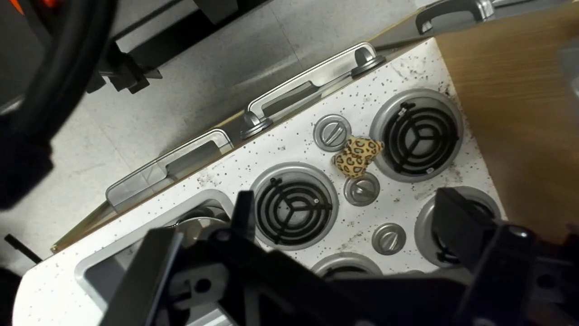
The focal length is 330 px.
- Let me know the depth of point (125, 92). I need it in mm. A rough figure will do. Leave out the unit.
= 961
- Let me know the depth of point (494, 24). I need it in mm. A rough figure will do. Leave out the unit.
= 320
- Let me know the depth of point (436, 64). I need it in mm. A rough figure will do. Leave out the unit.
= 433
